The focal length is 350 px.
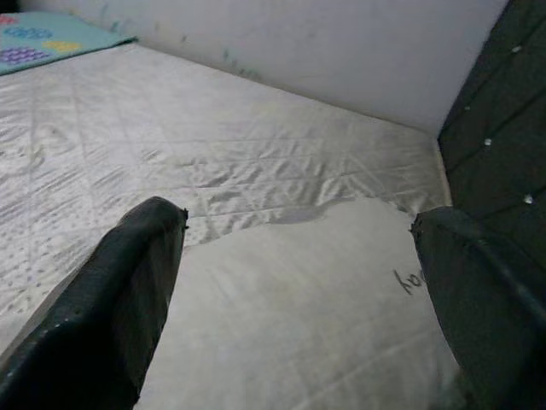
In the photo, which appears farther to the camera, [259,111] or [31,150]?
[259,111]

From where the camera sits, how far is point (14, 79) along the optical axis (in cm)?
96.8

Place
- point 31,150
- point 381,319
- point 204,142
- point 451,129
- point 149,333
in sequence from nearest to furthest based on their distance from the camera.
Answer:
1. point 149,333
2. point 381,319
3. point 31,150
4. point 204,142
5. point 451,129

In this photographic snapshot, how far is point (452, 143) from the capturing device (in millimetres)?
1017

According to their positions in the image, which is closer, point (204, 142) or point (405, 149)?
point (204, 142)

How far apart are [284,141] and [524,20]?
62.8 centimetres

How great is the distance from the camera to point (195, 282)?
1.168ft

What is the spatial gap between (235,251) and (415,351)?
214 mm

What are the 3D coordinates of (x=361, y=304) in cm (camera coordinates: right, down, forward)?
(9.1, 10.6, 35.9)

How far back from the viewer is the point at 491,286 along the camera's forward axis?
0.069 metres

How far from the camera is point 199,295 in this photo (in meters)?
0.340

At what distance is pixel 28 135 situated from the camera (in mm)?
768

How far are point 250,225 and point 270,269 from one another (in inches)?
12.00

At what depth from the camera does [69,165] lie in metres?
0.712

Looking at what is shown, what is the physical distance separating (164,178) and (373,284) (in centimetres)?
51.0

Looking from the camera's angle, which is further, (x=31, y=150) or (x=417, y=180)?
(x=417, y=180)

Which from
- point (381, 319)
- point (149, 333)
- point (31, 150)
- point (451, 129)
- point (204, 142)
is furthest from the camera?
point (451, 129)

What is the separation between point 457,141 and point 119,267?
1.080 meters

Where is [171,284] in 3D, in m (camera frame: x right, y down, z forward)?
(-0.026, 0.022, 0.091)

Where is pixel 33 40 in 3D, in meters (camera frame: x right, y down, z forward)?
(-0.814, -0.545, 1.193)

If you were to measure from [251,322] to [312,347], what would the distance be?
0.059 meters

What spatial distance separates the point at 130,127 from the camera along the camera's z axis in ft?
2.869

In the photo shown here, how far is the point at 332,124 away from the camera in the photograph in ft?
3.693
